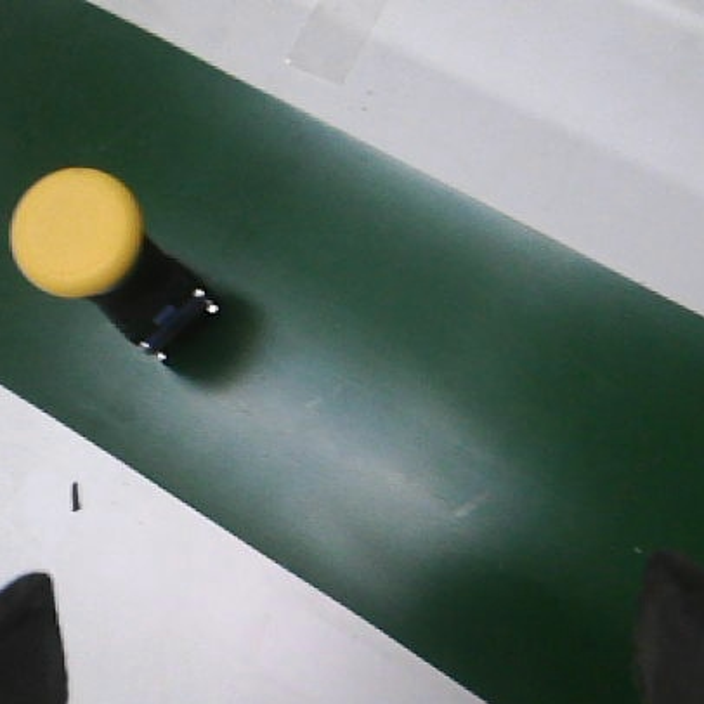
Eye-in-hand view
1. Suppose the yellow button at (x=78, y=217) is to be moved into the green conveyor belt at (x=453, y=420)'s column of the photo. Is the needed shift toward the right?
yes
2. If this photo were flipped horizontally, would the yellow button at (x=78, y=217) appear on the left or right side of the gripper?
right
